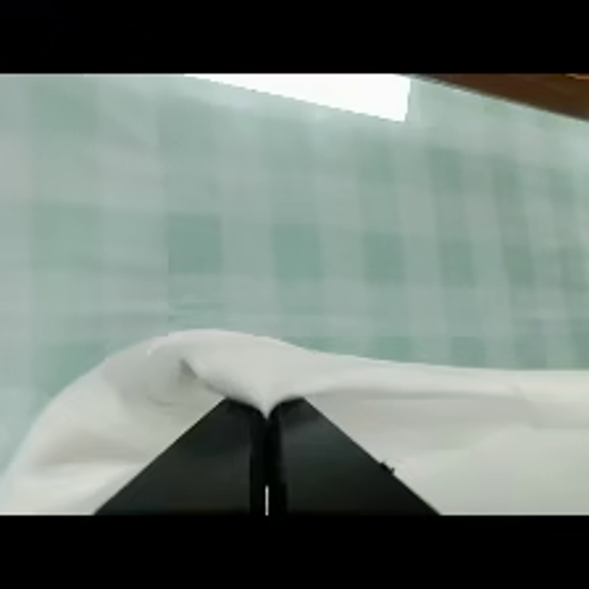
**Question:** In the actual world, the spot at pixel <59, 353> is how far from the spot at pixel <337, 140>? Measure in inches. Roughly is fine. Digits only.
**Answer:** 10

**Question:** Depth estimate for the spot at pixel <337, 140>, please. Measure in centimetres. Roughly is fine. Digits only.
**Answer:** 48

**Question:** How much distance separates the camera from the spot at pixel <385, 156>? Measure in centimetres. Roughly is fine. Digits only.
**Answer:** 51

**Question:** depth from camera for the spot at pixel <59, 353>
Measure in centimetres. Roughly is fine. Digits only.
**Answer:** 35

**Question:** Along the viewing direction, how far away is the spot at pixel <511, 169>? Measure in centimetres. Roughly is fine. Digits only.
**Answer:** 59

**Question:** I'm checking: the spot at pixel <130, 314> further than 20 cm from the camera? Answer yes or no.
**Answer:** Yes

